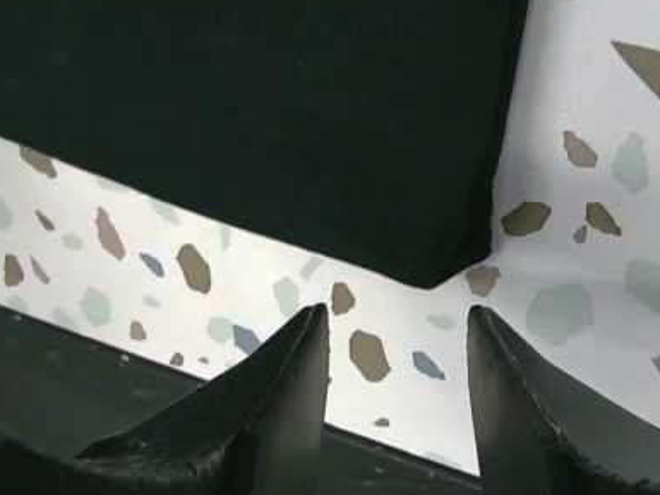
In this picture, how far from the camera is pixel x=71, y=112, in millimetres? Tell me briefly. It's roughly 234 millimeters from the lens.
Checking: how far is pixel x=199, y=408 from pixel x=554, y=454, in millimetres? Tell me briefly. About 46 millimeters, straight-line.
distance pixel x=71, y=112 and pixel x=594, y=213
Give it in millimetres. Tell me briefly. That's roughly 172 millimeters.
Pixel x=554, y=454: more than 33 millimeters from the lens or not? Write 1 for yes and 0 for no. 1
